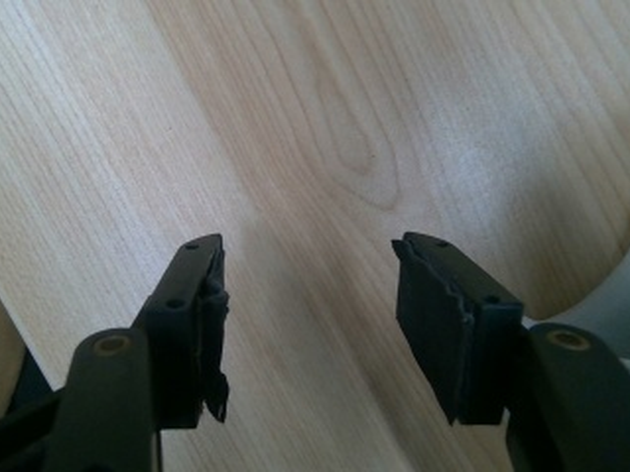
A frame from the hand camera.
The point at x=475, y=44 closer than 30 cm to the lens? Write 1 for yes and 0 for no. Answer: 1
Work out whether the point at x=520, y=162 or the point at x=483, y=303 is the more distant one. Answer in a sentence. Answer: Looking at the point at x=520, y=162 and the point at x=483, y=303, the one further back is the point at x=520, y=162.
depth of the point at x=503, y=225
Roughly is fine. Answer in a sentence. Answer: The point at x=503, y=225 sits 13 cm from the camera.
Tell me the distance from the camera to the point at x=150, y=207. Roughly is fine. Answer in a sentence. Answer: Relative to the camera, the point at x=150, y=207 sits at a depth of 12 cm.
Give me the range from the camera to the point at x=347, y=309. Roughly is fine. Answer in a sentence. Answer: Measured from the camera, the point at x=347, y=309 is 13 cm away.
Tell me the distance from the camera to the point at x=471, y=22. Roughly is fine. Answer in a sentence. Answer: The point at x=471, y=22 is at a depth of 13 cm.
